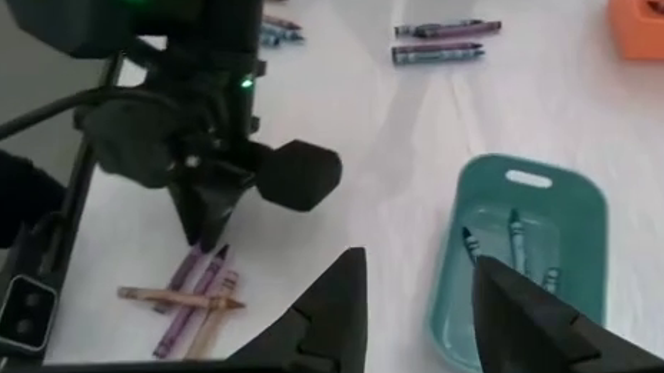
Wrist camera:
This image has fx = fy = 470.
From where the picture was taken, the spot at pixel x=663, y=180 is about 37.6 cm away.
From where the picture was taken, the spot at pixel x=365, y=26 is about 49.6 cm away.
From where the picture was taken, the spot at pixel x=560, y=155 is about 39.8 cm away.
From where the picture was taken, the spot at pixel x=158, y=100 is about 25.9 cm away.
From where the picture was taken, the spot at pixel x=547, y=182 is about 33.7 cm away.
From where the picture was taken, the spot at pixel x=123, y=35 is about 21.8 cm away.
